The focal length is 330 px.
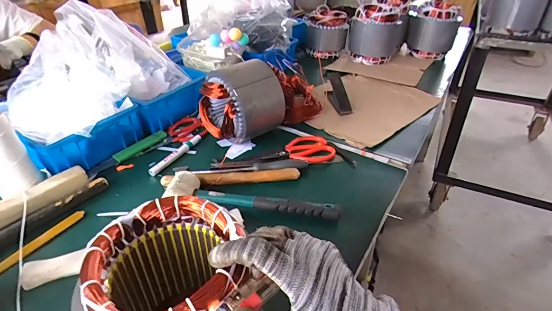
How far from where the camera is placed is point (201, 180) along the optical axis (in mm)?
587

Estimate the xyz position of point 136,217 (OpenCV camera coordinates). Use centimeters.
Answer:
(-13.3, 5.9, 31.2)

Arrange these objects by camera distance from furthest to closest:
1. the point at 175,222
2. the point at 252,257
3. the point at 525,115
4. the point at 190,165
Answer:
1. the point at 525,115
2. the point at 190,165
3. the point at 175,222
4. the point at 252,257

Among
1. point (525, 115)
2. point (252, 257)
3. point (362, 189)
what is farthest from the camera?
point (525, 115)

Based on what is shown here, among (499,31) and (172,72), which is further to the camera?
(499,31)

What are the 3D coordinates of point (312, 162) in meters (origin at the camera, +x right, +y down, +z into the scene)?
(0.071, 0.013, 0.642)

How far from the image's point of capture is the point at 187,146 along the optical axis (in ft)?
2.24

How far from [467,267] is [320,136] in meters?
0.99

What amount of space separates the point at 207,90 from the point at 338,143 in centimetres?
29.3

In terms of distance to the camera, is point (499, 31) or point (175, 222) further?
point (499, 31)

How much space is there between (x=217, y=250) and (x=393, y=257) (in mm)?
1218

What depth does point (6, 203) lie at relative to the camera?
52.4 centimetres

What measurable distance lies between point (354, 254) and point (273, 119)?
1.033ft

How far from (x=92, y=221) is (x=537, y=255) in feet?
5.24

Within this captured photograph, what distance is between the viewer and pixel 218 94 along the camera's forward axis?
62.8cm

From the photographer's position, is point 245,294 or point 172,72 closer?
point 245,294

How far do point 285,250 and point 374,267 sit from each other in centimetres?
84.0

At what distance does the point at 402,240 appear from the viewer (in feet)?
4.51

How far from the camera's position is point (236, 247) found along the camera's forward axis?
248mm

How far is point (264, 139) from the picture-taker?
72.7 cm

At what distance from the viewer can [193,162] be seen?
66.5 cm

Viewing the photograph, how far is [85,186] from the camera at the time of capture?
1.884 feet

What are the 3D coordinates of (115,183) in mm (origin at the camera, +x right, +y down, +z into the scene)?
(-297, 51, 608)
